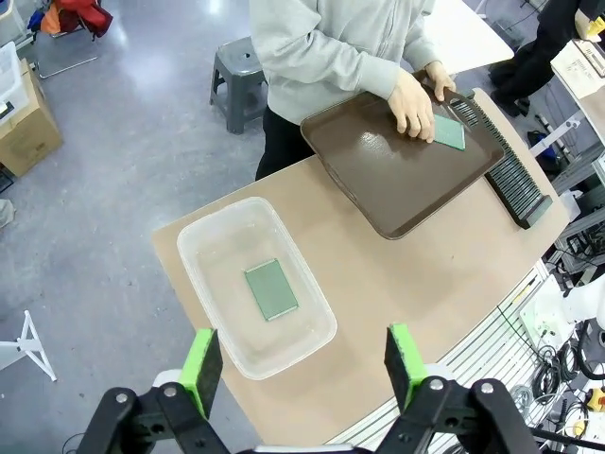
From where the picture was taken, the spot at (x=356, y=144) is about 68 cm away.
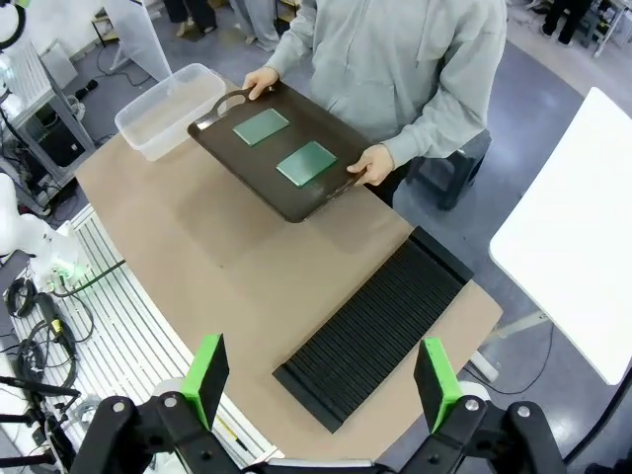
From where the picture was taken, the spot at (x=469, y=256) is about 180 cm away.
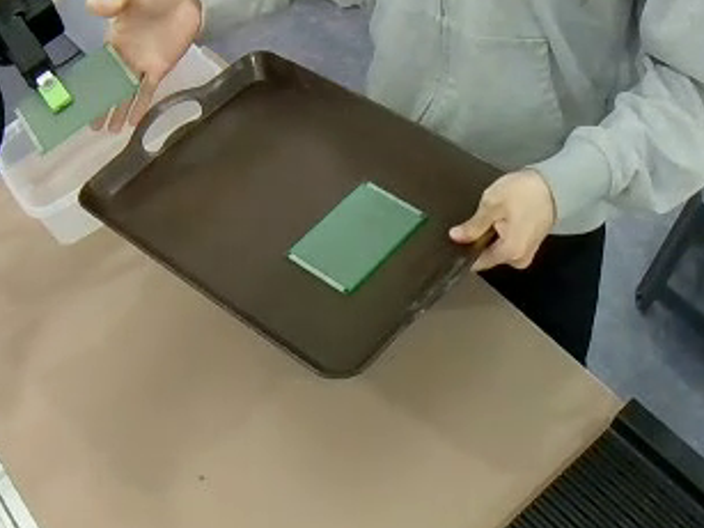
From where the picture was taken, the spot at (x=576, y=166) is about 77 cm away.
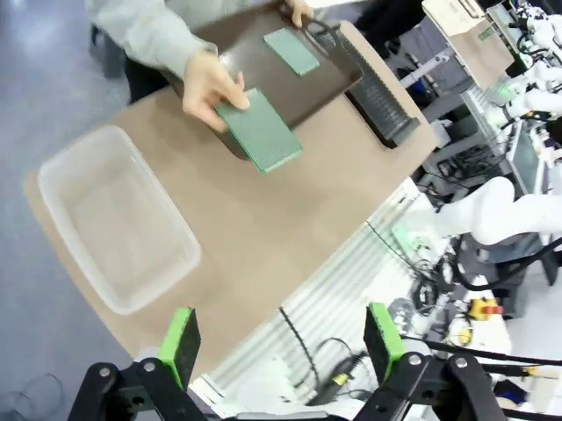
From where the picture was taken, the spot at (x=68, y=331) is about 117 cm away.
